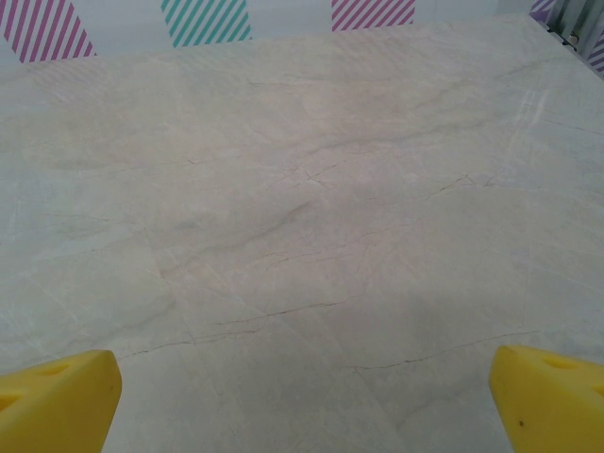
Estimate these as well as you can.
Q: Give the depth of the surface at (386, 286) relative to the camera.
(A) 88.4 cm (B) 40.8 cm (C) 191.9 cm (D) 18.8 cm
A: (D) 18.8 cm
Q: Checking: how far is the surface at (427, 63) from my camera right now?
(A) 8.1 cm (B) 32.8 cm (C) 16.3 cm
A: (B) 32.8 cm
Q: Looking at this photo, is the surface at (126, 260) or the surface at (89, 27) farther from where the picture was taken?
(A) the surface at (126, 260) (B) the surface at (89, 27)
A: (B) the surface at (89, 27)
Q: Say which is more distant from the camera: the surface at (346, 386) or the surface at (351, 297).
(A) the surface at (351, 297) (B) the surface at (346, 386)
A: (A) the surface at (351, 297)
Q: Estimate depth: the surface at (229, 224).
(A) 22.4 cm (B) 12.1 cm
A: (A) 22.4 cm
